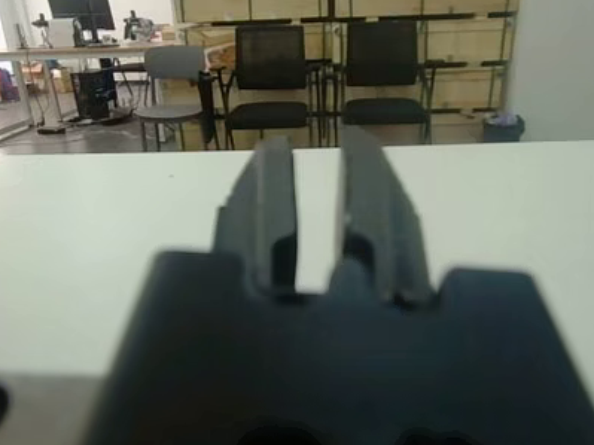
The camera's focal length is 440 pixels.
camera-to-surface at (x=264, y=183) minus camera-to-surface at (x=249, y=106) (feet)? -7.7ft.
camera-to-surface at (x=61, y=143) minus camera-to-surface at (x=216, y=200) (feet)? 9.9ft.
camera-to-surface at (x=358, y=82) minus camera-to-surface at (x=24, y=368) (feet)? 7.6ft.
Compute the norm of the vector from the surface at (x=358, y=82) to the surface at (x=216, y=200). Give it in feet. 7.6ft.
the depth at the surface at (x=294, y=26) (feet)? 8.6ft.
